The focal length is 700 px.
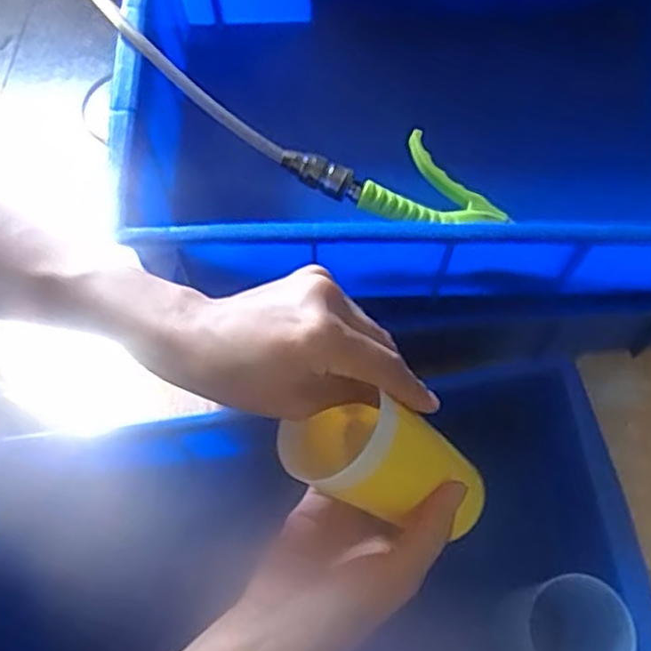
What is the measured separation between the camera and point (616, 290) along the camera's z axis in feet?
1.584

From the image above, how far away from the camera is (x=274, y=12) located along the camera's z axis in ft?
1.846

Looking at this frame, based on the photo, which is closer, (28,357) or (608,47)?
(608,47)

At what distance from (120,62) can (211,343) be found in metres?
0.232

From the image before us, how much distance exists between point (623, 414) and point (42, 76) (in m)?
1.534

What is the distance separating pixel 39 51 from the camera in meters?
1.611

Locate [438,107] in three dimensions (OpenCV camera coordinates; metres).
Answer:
(0.102, -0.198, 0.623)

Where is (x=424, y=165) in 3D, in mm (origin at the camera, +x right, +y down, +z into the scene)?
(69, -111, 480)

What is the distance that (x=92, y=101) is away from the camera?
158.3 cm

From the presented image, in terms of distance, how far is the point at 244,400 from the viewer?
341 mm

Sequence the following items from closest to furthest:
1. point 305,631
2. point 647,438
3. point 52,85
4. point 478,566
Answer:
point 305,631
point 478,566
point 647,438
point 52,85

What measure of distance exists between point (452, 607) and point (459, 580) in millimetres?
19

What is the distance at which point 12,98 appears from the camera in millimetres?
1607

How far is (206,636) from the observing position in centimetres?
34.8

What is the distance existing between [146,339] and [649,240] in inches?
11.31

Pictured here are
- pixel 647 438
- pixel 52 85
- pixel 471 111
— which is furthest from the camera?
pixel 52 85

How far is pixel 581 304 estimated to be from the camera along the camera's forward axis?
489 mm

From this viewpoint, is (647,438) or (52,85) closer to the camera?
(647,438)

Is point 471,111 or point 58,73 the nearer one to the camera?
point 471,111

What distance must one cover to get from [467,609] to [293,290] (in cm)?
29.2

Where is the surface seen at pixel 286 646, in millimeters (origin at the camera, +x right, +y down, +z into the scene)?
(-18, 151, 338)

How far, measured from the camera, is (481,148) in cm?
62.9

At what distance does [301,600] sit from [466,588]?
0.192m
